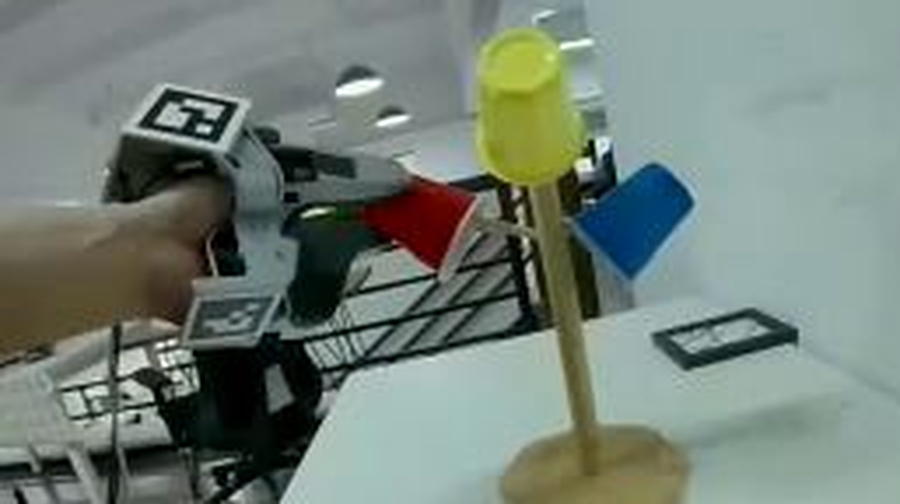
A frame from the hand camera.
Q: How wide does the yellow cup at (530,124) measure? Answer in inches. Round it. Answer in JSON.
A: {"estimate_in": 2}
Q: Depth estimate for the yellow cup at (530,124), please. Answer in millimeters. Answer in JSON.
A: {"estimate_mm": 293}
